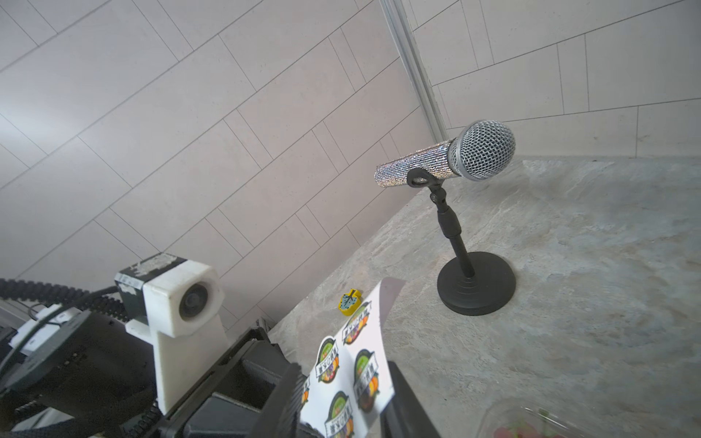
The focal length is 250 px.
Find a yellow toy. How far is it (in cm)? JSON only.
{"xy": [351, 298], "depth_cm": 53.6}
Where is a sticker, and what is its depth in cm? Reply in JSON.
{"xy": [327, 359], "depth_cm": 12.1}
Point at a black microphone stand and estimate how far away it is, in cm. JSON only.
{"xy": [475, 279], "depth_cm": 39.3}
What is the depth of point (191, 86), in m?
0.516
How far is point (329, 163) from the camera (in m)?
0.658
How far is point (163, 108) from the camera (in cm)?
51.1
